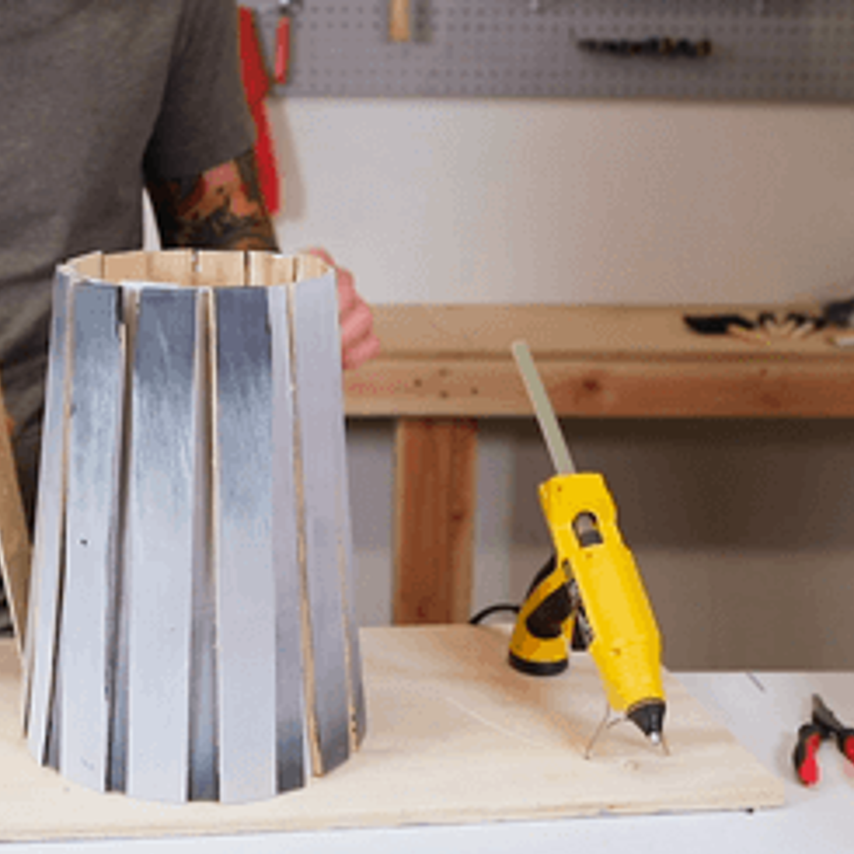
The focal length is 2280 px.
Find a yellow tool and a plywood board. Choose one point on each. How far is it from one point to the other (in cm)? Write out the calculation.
Yellow tool: pixel (587, 587), depth ≈ 135.5 cm
Plywood board: pixel (402, 775), depth ≈ 135.0 cm
Difference in the image plane ≈ 15.7 cm
Depth difference = 135.5 - 135.0 = 0.5 cm
Distance = √(difference in the image plane² + depth difference²) = √(15.7² + 0.5²) = 15.7 cm
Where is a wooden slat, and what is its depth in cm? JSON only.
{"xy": [322, 517], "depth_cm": 132.5}
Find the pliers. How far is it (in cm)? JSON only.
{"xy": [845, 747], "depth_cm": 141.0}
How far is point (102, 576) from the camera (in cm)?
129.5
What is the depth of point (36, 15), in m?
1.800
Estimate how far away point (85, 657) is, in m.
1.310
